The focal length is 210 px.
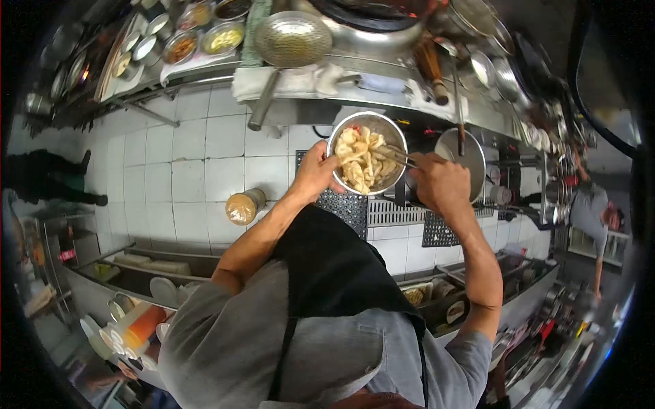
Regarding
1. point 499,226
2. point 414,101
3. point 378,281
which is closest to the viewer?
point 378,281

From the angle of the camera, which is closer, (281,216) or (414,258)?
(281,216)

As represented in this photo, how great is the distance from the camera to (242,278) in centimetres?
34.7

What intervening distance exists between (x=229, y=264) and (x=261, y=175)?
3.253 feet

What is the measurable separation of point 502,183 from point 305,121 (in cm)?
181.1

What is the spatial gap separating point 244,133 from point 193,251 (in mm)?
836

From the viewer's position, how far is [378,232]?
1.406 metres

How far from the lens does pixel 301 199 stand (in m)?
0.369

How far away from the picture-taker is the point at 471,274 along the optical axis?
0.946 feet

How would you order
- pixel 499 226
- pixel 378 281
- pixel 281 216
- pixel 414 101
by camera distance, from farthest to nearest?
pixel 499 226, pixel 414 101, pixel 281 216, pixel 378 281

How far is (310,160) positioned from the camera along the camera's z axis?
375 mm

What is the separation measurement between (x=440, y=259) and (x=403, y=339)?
58.35 inches

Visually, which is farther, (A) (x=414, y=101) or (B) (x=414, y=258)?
(B) (x=414, y=258)

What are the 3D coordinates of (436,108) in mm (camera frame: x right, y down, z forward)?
(360, -285, 562)

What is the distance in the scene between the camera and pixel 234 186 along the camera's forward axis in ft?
4.059

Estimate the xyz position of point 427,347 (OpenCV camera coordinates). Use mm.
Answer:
(146, 214, 215)

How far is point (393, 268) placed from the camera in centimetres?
142.5

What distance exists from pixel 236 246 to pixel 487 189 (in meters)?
1.708

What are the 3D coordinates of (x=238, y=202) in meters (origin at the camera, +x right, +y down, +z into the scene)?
(-0.407, 0.027, 0.941)

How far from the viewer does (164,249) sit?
1.100 metres

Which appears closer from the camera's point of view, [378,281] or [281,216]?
[378,281]

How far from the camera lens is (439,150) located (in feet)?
3.283

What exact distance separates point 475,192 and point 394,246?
2.204 ft
